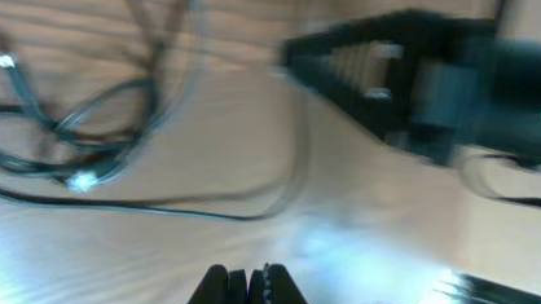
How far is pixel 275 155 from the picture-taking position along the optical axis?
1.458 feet

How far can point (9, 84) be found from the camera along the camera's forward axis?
0.249m

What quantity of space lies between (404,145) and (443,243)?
74.3 cm

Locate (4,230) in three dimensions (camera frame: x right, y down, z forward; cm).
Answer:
(-16.9, 5.0, 25.8)

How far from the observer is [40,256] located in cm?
27.7

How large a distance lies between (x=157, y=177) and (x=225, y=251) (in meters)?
0.113

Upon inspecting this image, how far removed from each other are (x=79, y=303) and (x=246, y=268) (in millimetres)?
175

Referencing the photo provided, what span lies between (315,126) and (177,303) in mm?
243

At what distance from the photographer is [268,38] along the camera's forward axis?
1.362 ft

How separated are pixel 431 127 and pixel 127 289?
0.863ft

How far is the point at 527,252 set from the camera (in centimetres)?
86.6

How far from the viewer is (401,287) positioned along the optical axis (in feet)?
2.407

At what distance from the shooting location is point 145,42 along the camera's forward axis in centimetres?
31.5

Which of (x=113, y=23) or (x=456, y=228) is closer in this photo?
(x=113, y=23)

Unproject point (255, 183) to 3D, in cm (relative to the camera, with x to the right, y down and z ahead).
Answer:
(-1.6, 3.1, 42.7)

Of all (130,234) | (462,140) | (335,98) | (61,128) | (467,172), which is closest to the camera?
(462,140)

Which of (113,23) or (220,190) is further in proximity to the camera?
(220,190)

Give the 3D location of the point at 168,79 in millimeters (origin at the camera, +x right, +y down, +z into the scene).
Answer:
(-82, -59, 335)

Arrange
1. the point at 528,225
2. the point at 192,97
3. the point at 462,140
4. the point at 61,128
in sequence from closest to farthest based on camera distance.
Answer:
the point at 462,140 → the point at 61,128 → the point at 192,97 → the point at 528,225

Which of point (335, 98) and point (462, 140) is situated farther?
point (335, 98)

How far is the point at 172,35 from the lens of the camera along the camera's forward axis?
332 millimetres

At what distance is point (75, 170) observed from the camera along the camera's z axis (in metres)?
0.288

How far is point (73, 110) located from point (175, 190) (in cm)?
11.1
